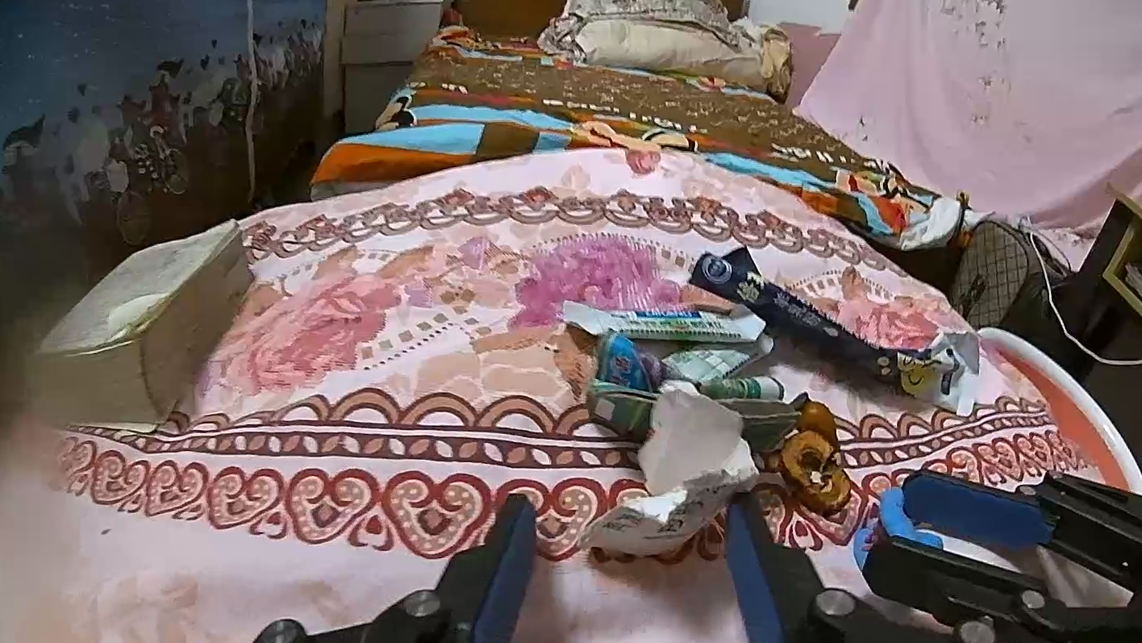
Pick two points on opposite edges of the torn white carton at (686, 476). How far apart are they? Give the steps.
True size ≈ 4.4 cm
Edge pixels: (645, 554), (724, 406)
Size in pixels = sqrt((724 - 645)^2 + (554 - 406)^2) = 168 px
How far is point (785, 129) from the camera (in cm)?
128.2
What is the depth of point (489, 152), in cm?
53.6
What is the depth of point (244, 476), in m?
0.118
